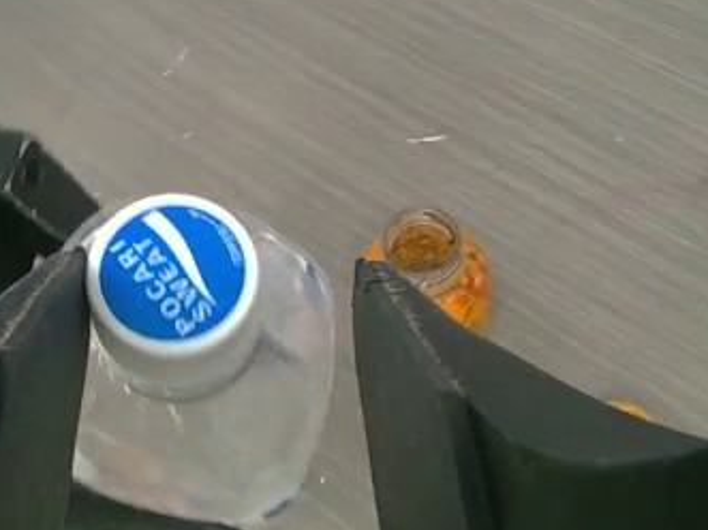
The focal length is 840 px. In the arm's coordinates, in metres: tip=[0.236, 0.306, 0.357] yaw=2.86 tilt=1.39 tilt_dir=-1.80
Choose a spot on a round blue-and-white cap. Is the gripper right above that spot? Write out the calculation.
Round blue-and-white cap: at (172, 261)
Going straight down, the gripper lands at: (222, 275)
Offset right in the image ≈ -0.004 m
Offset up in the image ≈ -0.003 m
Image right, in the arm's axes = (cos(yaw), sin(yaw)) = (cos(2.86), sin(2.86)) = (-0.961, 0.278)
Image up, in the arm's axes = (-sin(yaw), cos(yaw)) = (-0.278, -0.961)
Move = offset right × image right + offset up × image up = -0.004 × (-0.961, 0.278) + (-0.003) × (-0.278, -0.961) = (0.005, 0.002) m
New position = tip + move = (0.236, 0.306) + (0.005, 0.002) = (0.241, 0.308) m
Distance to move = √(0.005² + 0.002²) = 0.005 m
Lined up (within 0.02 m)? 0.005 < 0.02, so yes
